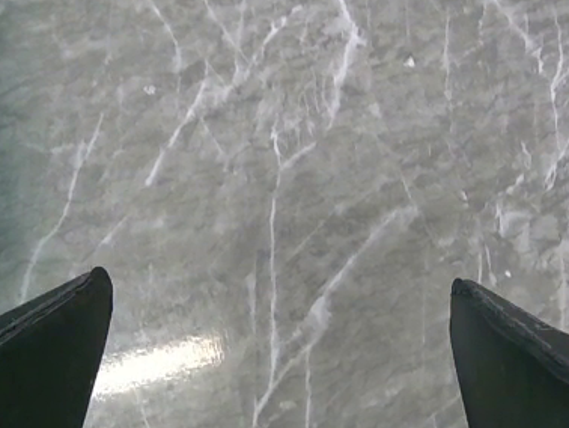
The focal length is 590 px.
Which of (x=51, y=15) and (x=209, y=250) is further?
(x=51, y=15)

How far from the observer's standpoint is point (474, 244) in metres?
0.366

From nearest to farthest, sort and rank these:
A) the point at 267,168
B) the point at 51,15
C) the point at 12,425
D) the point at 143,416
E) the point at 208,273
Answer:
the point at 12,425 → the point at 143,416 → the point at 208,273 → the point at 267,168 → the point at 51,15

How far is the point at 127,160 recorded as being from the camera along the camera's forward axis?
369mm

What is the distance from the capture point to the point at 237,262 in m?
0.352

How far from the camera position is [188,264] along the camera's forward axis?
350mm

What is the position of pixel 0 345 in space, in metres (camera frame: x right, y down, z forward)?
(-0.047, 0.022, 0.098)

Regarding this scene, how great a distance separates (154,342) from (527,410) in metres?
0.266

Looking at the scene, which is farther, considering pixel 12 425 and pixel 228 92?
pixel 228 92

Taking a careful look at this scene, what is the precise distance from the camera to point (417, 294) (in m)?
0.353

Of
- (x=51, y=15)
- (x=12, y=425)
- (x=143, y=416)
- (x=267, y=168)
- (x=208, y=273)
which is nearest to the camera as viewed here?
(x=12, y=425)

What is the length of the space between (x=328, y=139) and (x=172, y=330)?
15.5 cm

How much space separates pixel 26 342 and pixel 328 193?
0.277 m

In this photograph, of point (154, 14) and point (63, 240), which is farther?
point (154, 14)

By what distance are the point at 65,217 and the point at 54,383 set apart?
253mm

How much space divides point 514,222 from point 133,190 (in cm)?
24.0

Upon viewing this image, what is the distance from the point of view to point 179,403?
0.324 meters

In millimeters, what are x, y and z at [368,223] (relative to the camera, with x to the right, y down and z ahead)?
(52, 6, 366)

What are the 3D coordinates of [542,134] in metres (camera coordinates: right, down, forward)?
(0.176, -0.054, 0.395)

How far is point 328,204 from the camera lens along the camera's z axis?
36.9 centimetres

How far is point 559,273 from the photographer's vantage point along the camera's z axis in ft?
1.191

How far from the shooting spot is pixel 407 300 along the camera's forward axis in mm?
351

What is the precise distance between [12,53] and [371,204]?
0.830ft
